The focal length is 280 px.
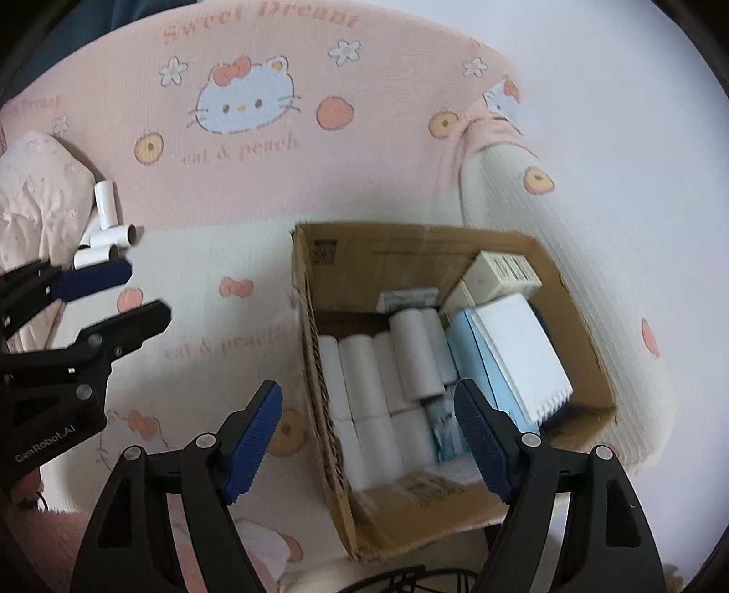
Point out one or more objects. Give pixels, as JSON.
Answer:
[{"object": "cardboard box", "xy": [315, 365]}, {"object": "sofa seat", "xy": [218, 255]}, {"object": "pink cushion", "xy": [36, 205]}]

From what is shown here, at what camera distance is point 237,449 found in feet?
0.228

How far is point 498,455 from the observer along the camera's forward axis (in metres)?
0.068

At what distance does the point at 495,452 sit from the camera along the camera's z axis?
7.0cm

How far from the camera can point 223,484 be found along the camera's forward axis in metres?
0.058

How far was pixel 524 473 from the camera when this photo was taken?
58mm
